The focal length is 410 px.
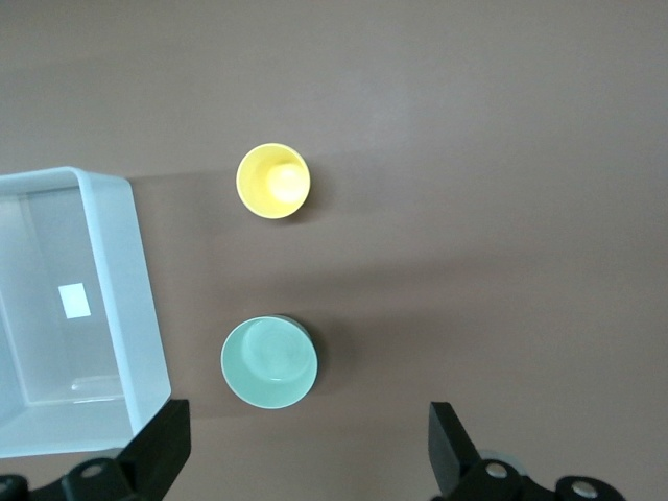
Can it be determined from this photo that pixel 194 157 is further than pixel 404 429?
No

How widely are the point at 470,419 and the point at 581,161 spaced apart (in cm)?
34.9

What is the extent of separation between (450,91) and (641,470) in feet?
1.784

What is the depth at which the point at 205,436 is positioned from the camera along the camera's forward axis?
22.41 inches

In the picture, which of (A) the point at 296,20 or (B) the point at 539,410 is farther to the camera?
(B) the point at 539,410

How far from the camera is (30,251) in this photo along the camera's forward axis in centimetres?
53.6

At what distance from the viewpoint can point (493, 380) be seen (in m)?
0.519

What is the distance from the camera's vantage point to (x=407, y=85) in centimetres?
46.4

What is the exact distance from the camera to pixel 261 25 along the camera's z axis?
465 millimetres

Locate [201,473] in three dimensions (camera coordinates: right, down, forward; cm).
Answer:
(-19.6, 31.6, 58.0)

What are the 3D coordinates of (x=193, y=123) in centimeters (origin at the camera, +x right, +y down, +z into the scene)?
(-17.5, -16.0, 49.1)

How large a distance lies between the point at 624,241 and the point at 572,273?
6.9 cm

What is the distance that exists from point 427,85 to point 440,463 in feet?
1.409

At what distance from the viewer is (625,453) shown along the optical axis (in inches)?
20.59

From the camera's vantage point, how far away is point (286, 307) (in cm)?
52.5

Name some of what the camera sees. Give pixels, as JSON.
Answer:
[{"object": "clear plastic bin", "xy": [130, 283]}]

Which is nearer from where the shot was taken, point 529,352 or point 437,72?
point 437,72

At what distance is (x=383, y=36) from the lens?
0.457 m
